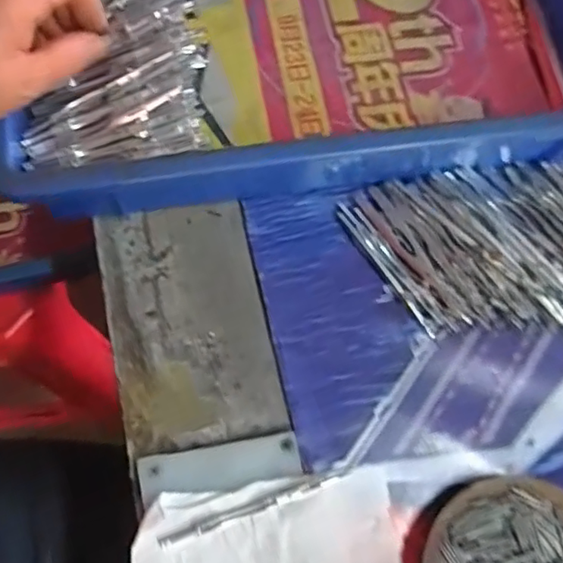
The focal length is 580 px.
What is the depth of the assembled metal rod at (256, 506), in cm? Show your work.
Opposite edges: (160, 546), (343, 474)
Physical span ≈ 11.0 cm
Span in the image = √((343 − 160)² + (546 − 474)²) = 197 px
Depth = focal length × physical span / span in the image = 580 × 11.0 / 197 = 32.4 cm
